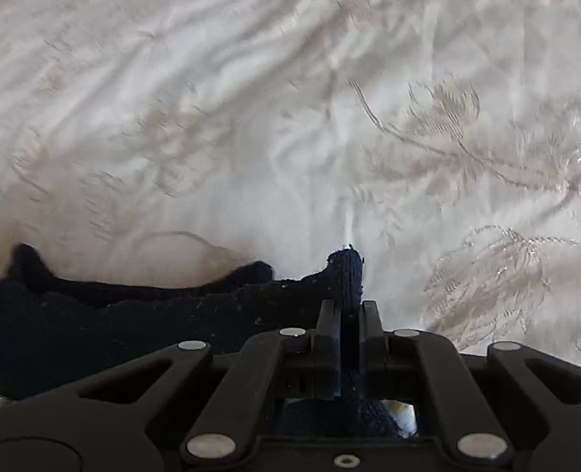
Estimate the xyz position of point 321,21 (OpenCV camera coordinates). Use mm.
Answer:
(20, -157, 312)

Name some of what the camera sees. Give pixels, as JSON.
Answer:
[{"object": "sweater", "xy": [97, 326]}]

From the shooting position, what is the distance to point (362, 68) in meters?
0.264

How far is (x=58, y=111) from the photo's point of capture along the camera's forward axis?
369 millimetres

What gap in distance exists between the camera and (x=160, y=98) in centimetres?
32.2

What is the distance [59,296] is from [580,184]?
26.5 centimetres

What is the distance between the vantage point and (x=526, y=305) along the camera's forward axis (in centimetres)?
15.9

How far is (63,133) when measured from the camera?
0.345m

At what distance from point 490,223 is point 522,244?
1.7cm

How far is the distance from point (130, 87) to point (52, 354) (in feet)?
0.785

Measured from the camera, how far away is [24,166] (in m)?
0.338

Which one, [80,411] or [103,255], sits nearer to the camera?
[80,411]

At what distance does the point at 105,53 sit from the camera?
15.91 inches

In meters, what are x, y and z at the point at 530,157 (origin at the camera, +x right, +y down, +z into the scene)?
(0.112, -0.036, 0.193)

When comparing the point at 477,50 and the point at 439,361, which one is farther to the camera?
the point at 477,50

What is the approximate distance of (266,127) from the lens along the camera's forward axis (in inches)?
10.29

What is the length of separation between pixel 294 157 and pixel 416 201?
0.072 m

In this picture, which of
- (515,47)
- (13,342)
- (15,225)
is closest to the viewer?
(13,342)
